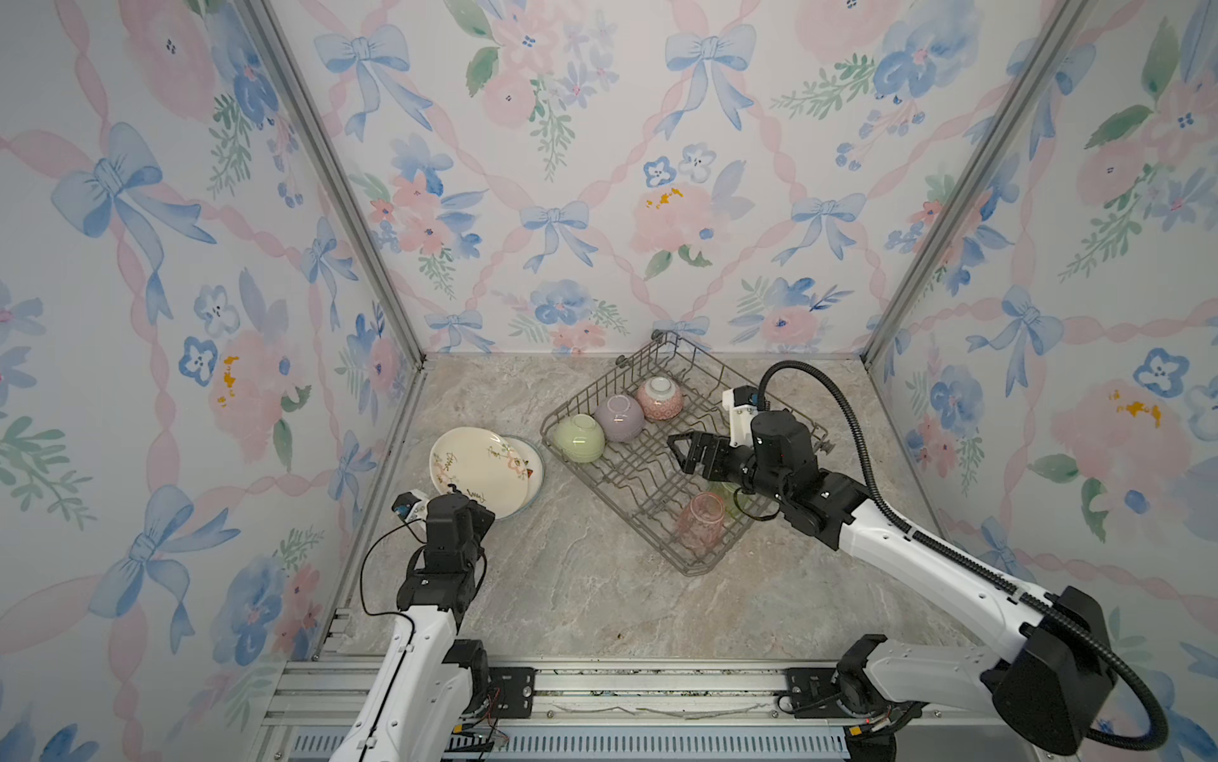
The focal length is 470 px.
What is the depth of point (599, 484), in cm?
95.1
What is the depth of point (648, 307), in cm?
115.6
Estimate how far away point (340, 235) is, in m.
0.942
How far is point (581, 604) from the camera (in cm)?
84.5
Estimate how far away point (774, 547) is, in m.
0.913
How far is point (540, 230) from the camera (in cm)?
100.0
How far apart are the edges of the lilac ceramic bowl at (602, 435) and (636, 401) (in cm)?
10.7
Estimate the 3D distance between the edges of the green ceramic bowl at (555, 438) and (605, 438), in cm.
10.5
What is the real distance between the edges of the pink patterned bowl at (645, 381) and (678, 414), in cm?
10.6
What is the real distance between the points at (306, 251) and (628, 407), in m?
0.664
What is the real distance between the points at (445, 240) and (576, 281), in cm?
29.4
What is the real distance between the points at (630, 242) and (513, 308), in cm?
33.2
